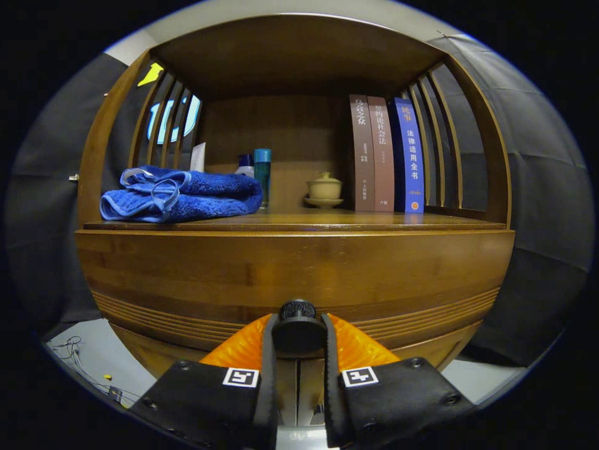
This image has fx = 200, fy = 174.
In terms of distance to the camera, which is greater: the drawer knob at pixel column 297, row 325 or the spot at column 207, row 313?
the spot at column 207, row 313
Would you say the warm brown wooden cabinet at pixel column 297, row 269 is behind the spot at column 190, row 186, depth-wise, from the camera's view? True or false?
false
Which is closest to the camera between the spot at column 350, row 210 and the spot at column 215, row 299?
the spot at column 215, row 299
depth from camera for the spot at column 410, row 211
about 32.9 centimetres
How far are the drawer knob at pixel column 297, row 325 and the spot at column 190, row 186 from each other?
about 17.3 centimetres
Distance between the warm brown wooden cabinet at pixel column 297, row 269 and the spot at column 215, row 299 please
about 6.9 centimetres
